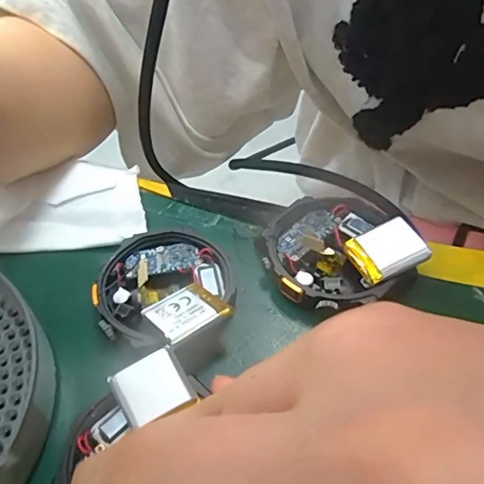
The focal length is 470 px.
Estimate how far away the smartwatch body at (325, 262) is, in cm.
17.2
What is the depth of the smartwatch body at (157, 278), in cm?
16.4
